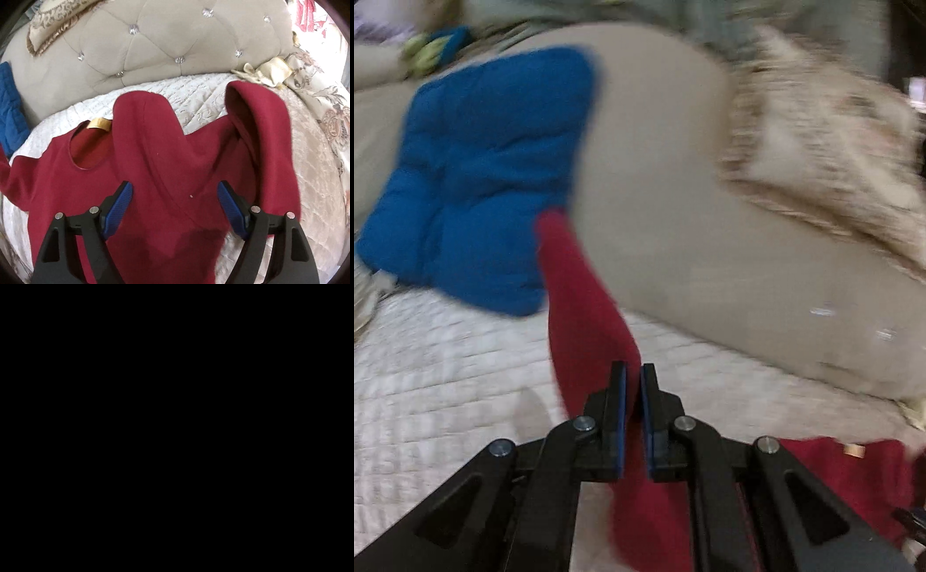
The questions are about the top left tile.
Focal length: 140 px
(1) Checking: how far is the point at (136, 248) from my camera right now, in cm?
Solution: 10.0 centimetres
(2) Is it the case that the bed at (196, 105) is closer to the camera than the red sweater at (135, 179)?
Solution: no
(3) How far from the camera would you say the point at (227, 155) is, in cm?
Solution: 14.4 centimetres
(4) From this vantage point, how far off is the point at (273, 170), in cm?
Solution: 9.6 centimetres
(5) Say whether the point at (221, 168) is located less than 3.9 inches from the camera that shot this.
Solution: no
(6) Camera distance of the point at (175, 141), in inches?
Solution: 5.1 inches
